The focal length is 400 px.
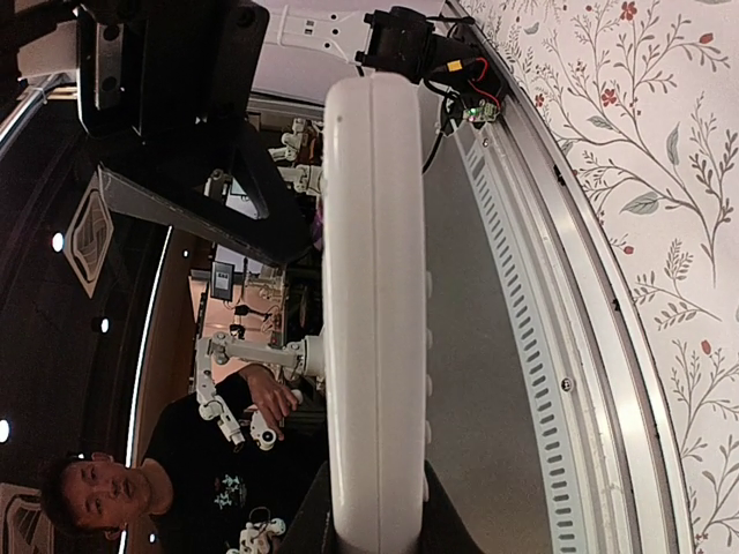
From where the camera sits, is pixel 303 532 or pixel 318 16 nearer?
pixel 303 532

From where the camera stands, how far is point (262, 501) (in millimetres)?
830

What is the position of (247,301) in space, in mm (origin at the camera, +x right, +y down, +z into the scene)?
(-1184, 255, 3635)

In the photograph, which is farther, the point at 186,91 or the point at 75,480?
the point at 75,480

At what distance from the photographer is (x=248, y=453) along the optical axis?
887 mm

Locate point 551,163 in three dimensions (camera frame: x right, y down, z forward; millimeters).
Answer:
(158, -99, 314)

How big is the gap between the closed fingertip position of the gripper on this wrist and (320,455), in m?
0.984

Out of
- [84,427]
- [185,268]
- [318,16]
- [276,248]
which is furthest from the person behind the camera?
[185,268]

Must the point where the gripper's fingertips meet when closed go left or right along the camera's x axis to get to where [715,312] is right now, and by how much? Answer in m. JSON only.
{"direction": "right", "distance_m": 0.189}

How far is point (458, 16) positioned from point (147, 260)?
458.2 centimetres

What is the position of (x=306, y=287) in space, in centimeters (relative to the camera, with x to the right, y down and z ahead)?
(-55.8, 11.0, 334.3)

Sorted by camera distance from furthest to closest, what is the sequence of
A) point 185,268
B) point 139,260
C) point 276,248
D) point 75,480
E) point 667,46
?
point 185,268 > point 139,260 > point 75,480 > point 667,46 > point 276,248

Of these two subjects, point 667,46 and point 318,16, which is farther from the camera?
point 318,16

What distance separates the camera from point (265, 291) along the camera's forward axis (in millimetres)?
3415

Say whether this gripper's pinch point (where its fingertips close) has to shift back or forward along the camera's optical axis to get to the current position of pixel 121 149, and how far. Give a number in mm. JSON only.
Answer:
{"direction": "forward", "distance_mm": 23}

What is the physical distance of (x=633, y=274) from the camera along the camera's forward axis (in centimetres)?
22.3

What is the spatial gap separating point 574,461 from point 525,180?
25.1 cm

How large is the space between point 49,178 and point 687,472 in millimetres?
4162

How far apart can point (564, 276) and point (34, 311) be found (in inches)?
152.15

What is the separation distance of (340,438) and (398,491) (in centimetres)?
1.4

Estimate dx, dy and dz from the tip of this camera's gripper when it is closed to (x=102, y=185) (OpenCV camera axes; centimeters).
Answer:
(-9.6, -8.4, 2.1)

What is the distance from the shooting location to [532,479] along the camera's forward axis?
0.283m

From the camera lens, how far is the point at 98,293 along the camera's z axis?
11.451 feet

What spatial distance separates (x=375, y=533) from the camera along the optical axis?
60mm

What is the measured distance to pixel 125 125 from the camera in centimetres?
12.1

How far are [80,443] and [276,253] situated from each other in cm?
437.6

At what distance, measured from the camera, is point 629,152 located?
8.95 inches
